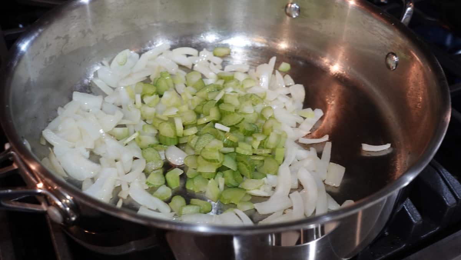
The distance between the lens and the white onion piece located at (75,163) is forty-nine centimetres.
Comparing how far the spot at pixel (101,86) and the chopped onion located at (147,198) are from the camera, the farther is the spot at pixel (101,86).
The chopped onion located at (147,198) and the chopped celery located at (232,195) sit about six centimetres from each other.
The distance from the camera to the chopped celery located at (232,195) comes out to forty-eight centimetres.
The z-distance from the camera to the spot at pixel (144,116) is fifty-four centimetres.
